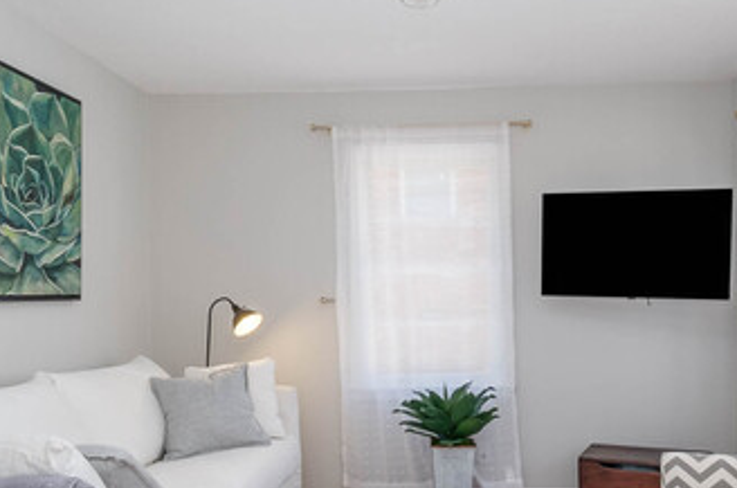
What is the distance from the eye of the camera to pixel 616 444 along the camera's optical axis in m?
4.19

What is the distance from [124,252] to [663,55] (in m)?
3.08

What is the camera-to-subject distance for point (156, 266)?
4.63 metres

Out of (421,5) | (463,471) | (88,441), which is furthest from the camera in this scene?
(463,471)

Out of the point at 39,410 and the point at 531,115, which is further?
the point at 531,115

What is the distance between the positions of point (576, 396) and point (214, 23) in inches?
109

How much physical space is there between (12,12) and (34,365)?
4.91 ft

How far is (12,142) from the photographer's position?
319 centimetres

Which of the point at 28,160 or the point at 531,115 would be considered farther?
the point at 531,115

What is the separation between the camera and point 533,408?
14.0 feet

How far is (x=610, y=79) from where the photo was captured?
4.28 metres

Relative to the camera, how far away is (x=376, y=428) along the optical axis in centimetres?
431

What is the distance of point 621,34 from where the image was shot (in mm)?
3572

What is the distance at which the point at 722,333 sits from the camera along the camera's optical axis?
4163 mm

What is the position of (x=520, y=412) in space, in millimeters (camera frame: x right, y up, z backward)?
(897, -994, -4275)

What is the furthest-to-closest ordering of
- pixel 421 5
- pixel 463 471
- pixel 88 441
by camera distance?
pixel 463 471 > pixel 88 441 > pixel 421 5

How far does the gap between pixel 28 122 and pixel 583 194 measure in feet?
8.95

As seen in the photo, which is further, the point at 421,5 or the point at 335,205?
the point at 335,205

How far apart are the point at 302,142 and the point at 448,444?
196 centimetres

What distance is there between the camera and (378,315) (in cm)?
436

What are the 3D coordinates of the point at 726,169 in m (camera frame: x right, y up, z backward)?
(2.09, 0.43, -4.24)

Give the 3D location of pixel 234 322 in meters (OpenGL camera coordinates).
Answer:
(-0.69, -0.42, -4.00)

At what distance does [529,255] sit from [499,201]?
36 cm
